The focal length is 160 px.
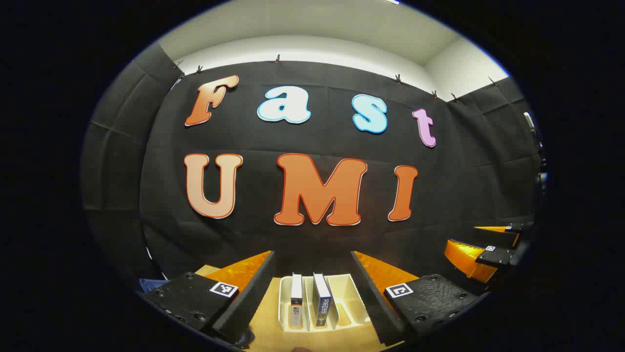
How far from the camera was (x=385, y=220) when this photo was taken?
0.684 metres

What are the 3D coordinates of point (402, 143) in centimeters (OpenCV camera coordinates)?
(46.9, -20.9, 69.1)

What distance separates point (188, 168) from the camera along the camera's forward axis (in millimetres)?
600

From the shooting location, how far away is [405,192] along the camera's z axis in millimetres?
691

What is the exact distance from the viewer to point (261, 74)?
64.9cm

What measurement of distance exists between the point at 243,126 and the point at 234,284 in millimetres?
707

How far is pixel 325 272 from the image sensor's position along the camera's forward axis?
26.63 inches

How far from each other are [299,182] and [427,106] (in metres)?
0.991

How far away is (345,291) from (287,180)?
1.866 ft

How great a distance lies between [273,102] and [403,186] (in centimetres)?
78.8

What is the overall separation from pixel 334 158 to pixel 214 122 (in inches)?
24.45

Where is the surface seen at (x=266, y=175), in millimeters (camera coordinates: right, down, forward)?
(-188, -16, 633)

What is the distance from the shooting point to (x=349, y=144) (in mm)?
670

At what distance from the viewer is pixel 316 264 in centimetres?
67.1

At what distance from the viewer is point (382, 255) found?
684mm

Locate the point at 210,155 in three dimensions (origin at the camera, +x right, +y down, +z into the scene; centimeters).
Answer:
(-47.5, -12.2, 61.4)

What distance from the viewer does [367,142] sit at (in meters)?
0.677

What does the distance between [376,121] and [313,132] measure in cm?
32.7
